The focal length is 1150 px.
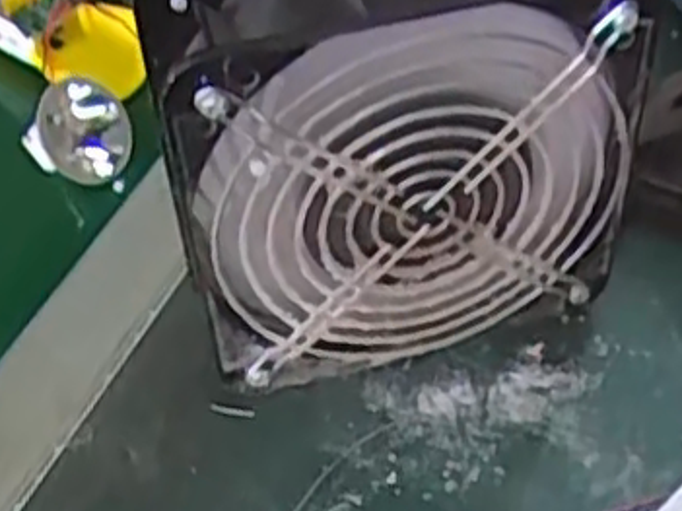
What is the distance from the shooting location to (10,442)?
0.41 metres

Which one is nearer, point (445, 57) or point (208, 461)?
point (445, 57)

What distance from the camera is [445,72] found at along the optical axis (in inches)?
12.97

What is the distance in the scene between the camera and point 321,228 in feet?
1.19

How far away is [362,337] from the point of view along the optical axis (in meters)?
0.41

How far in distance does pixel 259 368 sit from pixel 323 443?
0.114 ft

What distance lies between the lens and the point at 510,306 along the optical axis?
42.1cm

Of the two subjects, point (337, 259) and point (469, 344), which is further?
point (469, 344)

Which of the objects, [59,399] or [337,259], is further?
[59,399]

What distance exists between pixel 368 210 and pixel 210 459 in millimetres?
107

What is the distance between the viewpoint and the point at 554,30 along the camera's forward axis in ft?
1.10

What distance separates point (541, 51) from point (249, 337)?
0.14 metres

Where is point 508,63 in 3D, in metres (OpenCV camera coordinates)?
(0.048, -0.056, 0.334)

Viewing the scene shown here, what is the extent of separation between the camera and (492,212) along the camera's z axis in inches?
14.90

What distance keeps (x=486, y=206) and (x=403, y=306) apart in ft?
0.16

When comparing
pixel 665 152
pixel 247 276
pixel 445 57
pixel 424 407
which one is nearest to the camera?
pixel 445 57

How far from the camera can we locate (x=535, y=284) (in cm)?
41.3

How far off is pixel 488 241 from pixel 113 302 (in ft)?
0.51

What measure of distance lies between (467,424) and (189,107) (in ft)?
0.52

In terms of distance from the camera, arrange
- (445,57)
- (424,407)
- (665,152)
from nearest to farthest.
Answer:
(445,57)
(424,407)
(665,152)

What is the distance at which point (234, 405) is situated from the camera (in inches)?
16.19

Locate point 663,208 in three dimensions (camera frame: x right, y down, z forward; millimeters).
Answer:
(131, -19, 463)

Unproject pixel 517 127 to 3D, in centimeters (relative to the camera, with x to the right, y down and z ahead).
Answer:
(5.4, -3.9, 35.3)
